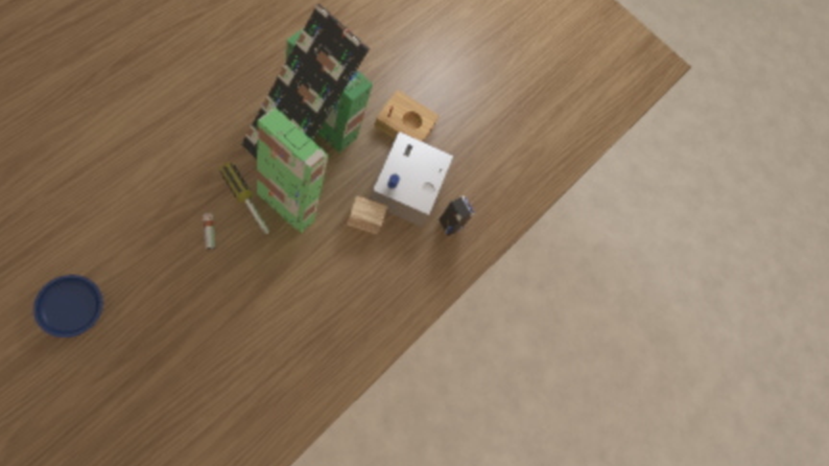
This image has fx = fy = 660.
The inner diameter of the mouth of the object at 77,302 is 7.4 cm.
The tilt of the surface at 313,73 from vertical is 33°.
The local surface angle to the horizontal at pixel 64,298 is 2°.
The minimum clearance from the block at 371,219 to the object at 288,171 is 4.8 cm.
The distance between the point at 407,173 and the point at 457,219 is 10.1 cm.
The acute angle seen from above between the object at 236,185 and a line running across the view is 55°.
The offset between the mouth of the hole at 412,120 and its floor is 1.5 cm.
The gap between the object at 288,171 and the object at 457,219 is 18.8 cm.
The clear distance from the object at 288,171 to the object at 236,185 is 0.9 cm.
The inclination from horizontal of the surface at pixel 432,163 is 1°.
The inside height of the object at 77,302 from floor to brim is 1.1 cm.
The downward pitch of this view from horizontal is 65°.
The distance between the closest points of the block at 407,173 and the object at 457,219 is 1.9 cm.
